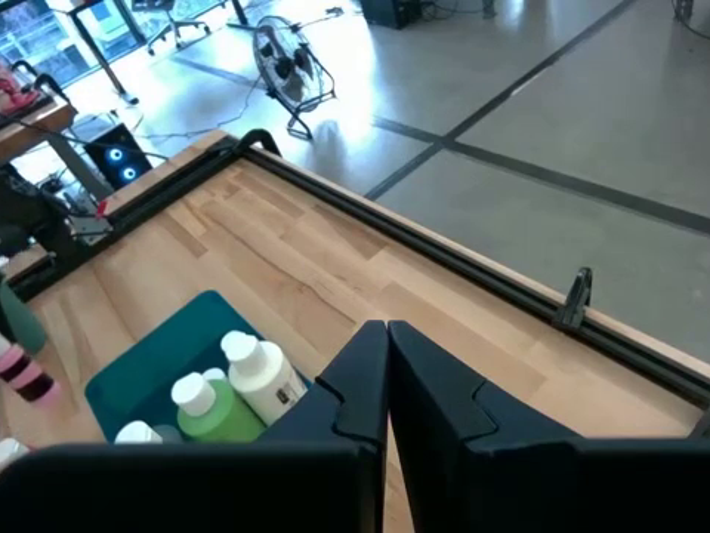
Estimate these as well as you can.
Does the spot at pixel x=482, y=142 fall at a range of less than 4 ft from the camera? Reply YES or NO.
NO
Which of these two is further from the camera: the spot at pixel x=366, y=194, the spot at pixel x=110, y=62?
The spot at pixel x=110, y=62
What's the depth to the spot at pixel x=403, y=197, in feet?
6.9 ft
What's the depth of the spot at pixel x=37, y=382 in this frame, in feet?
1.7 ft
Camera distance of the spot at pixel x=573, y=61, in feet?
8.2 ft
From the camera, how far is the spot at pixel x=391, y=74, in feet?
9.9 ft
